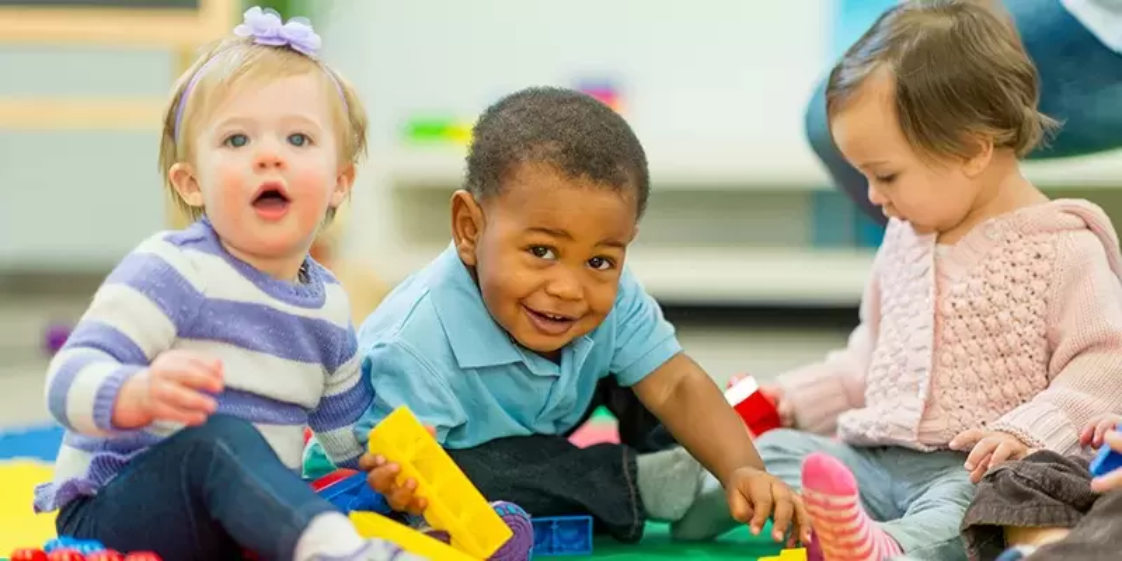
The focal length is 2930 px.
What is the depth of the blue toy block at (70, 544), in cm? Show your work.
Endpoints: (43, 544), (105, 547)
True span ≈ 4.3 cm
Apparent span = sqrt((105 - 43)^2 + (547 - 544)^2) = 62 px
Depth = focal length * true span / apparent span = 2930 * 4.3 / 62 = 203.2 cm
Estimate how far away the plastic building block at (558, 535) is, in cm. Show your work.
Endpoints: (533, 536), (593, 535)
True span ≈ 4.8 cm
Apparent span = sqrt((593 - 533)^2 + (536 - 535)^2) = 60 px
Depth = focal length * true span / apparent span = 2930 * 4.8 / 60 = 234.4 cm
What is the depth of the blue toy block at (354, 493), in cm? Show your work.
Endpoints: (318, 494), (384, 497)
True span ≈ 5.1 cm
Apparent span = sqrt((384 - 318)^2 + (497 - 494)^2) = 66 px
Depth = focal length * true span / apparent span = 2930 * 5.1 / 66 = 226.4 cm
